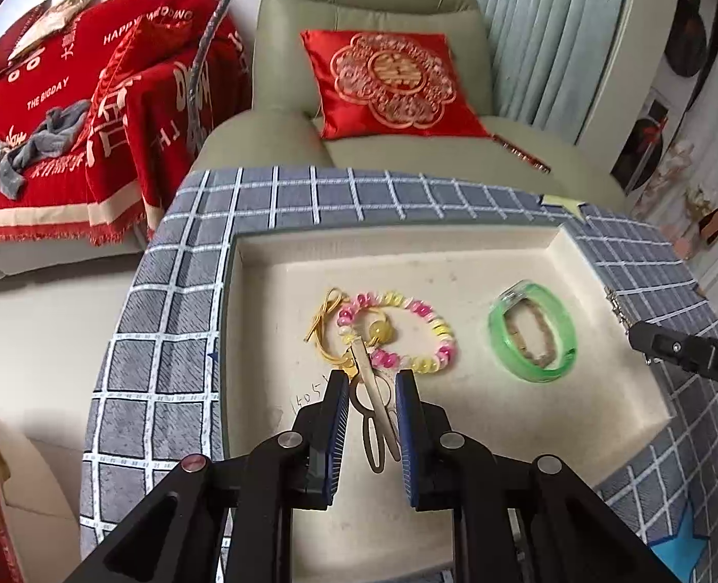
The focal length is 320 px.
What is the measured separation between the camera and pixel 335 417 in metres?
0.086

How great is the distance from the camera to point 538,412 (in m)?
0.170

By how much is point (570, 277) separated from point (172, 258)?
13.84 inches

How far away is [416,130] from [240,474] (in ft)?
2.356

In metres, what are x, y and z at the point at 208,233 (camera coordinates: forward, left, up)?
(0.250, 0.131, 0.050)

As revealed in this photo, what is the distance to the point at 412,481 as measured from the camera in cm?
6.5

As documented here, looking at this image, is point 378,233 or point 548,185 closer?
point 378,233

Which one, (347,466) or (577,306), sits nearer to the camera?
(347,466)

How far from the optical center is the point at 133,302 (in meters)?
0.192

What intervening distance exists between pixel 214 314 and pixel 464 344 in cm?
16.9

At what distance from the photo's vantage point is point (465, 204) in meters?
0.314

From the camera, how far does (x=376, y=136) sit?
2.049ft

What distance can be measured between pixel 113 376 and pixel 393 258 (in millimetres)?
221

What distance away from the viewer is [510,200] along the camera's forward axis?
334 millimetres

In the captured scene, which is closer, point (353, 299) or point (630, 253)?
point (353, 299)

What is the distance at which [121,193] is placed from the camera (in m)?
0.539

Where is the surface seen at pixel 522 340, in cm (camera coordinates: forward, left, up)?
(20.3, -11.7, -3.5)

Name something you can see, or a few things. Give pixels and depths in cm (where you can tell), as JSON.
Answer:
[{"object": "cream tray", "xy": [419, 254], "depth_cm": 24.8}, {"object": "green bangle", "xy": [564, 336]}, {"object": "red cushion", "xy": [395, 85], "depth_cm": 61.7}, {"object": "gold hair clip", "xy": [374, 408]}, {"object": "red blanket", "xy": [60, 102]}]
